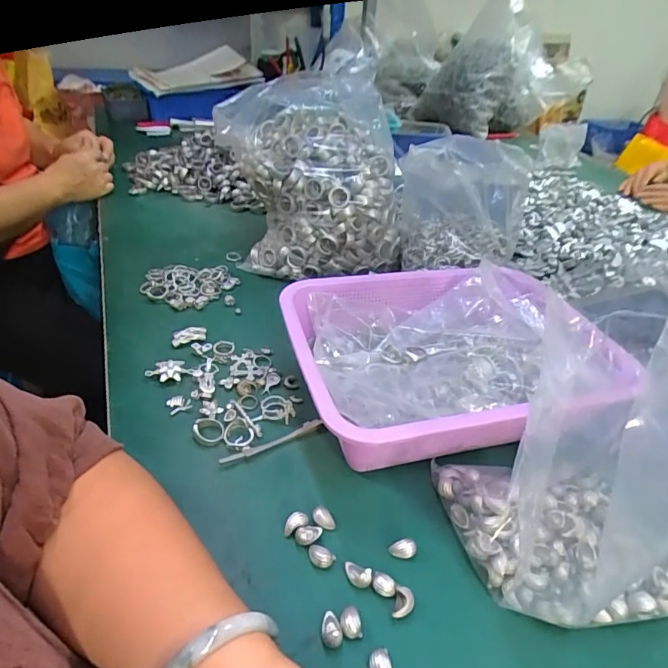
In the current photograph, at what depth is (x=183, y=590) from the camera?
0.794 feet

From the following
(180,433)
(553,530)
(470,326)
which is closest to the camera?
(553,530)

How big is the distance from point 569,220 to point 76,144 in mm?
903

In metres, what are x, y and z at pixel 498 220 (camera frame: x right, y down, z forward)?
(0.221, -0.153, 0.622)

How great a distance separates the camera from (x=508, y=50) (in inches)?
50.86

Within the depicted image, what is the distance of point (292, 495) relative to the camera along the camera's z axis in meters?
0.368

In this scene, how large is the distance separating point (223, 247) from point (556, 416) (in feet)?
1.658

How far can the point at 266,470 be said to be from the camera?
386 millimetres

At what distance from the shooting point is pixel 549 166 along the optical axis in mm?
1129

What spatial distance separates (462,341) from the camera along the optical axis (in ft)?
1.551

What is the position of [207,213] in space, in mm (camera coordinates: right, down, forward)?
(-214, -205, 784)

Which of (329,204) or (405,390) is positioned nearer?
(405,390)

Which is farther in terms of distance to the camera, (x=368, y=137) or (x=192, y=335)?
(x=368, y=137)

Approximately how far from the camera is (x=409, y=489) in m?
0.383

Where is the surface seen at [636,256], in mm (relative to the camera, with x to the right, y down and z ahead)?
(449, -116, 686)

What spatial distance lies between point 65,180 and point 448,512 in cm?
74.6

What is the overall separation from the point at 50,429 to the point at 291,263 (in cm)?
39.5

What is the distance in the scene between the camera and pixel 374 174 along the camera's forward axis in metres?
0.571

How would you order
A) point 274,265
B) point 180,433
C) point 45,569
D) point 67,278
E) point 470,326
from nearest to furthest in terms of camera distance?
point 45,569 → point 180,433 → point 470,326 → point 274,265 → point 67,278

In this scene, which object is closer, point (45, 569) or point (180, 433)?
point (45, 569)

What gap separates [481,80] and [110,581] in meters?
1.393

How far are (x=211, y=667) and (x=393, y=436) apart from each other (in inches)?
6.66

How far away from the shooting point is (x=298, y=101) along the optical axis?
58.2cm
